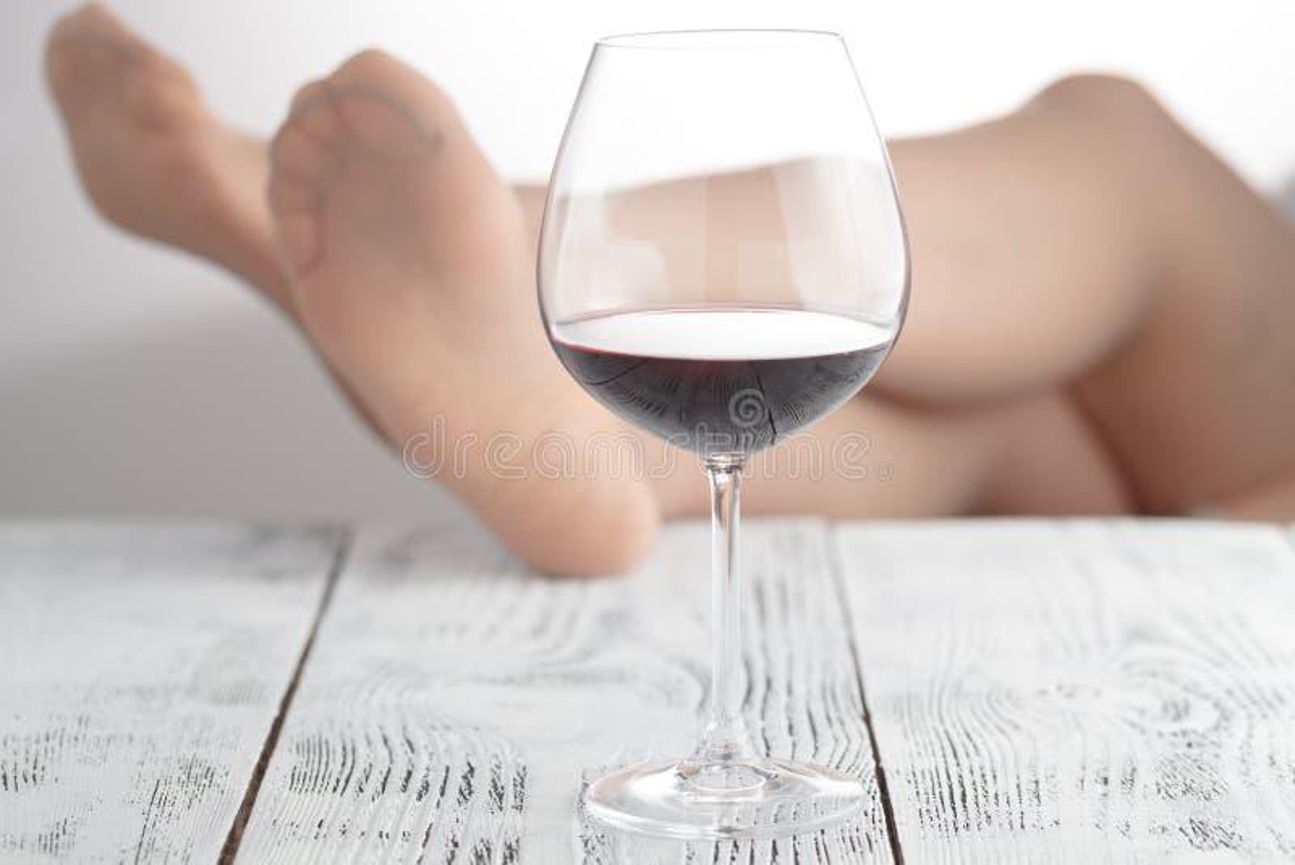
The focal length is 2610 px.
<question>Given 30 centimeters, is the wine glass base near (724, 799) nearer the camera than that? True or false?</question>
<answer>false</answer>
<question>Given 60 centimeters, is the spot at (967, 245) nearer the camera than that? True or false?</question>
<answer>false</answer>
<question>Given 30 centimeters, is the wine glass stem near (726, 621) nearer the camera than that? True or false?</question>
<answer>false</answer>
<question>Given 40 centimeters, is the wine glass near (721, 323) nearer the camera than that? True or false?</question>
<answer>false</answer>
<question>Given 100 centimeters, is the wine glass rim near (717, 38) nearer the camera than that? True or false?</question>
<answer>true</answer>
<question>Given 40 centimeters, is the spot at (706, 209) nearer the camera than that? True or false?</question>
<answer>false</answer>
